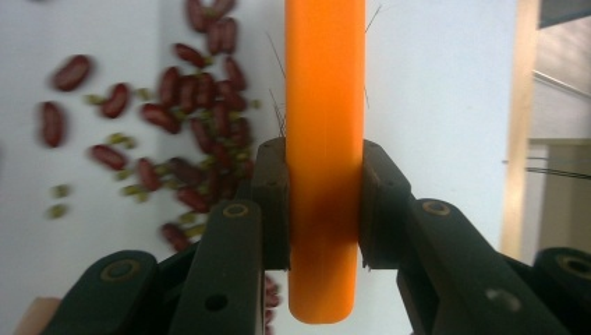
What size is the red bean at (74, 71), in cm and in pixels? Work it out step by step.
Real size ~ 1.5 cm
Opposite edges: (58, 88), (88, 57)
Apparent size = sqrt((88 - 58)**2 + (88 - 57)**2) = 43 px
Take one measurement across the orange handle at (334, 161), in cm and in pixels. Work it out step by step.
Real size ~ 1.9 cm
Opposite edges: (287, 161), (361, 161)
Apparent size = 361 - 287 = 74 px
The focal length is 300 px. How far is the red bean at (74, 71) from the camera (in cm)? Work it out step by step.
Depth = focal length * real size / apparent size = 300 * 1.5 / 43 = 10.5 cm
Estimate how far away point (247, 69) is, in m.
0.145
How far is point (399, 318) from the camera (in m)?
0.224
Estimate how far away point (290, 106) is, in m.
0.075
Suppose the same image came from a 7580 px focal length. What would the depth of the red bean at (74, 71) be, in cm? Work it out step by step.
Depth = focal length * real size / apparent size = 7580 * 1.5 / 43 = 264.4 cm
